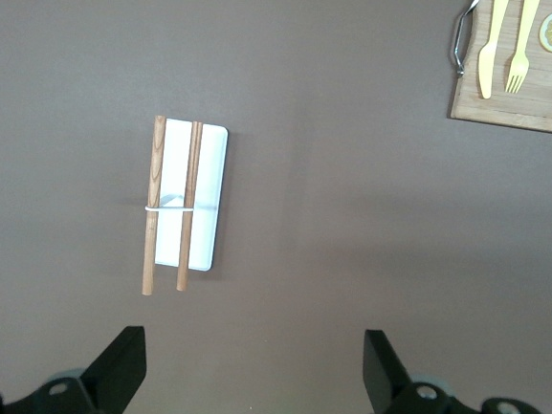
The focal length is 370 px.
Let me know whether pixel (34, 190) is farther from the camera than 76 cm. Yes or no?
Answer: no
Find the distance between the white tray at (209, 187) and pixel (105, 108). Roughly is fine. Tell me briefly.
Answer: Roughly 20 cm.
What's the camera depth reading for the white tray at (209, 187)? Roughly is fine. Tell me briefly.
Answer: Approximately 60 cm.
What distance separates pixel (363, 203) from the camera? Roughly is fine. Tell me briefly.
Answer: Roughly 60 cm from the viewpoint.
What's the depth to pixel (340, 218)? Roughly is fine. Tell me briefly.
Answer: Depth: 61 cm.
